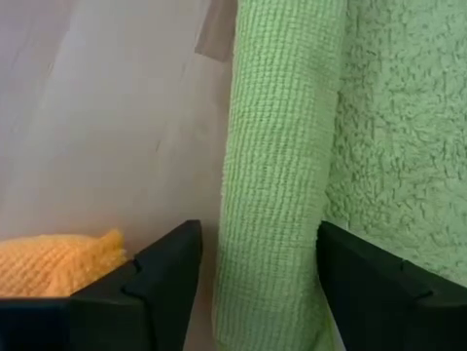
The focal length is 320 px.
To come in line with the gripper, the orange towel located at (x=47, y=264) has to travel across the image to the right.
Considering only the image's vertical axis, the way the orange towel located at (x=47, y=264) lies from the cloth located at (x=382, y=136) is down.
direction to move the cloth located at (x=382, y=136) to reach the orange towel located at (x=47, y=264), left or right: left
